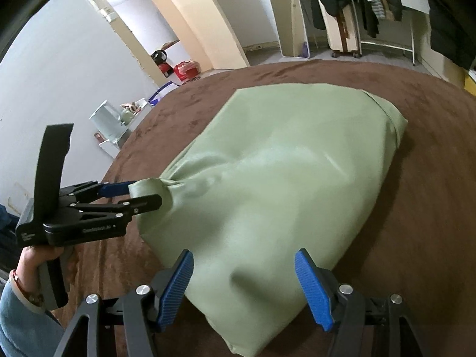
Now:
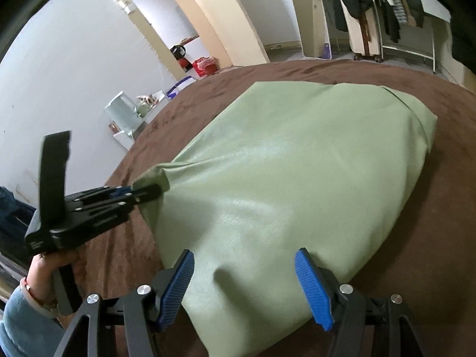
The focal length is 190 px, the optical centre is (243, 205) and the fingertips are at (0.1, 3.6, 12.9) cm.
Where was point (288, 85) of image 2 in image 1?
[266, 89]
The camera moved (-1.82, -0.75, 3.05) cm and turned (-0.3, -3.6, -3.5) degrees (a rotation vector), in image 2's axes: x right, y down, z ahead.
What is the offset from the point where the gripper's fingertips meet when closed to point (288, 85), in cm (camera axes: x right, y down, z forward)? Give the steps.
Match in image 1: (266, 89)
Lens distortion: too large to triangulate
Depth ≈ 22.2 cm
Right of the camera ≈ 6.2 cm
Down from the camera ≈ -16.9 cm
From the fingertips = (right, down, depth) − fingertips = (6.2, -16.9, 22.2) − (0.1, 3.6, 12.9) = (6.1, -20.5, 9.3) cm
Between the fingers? no
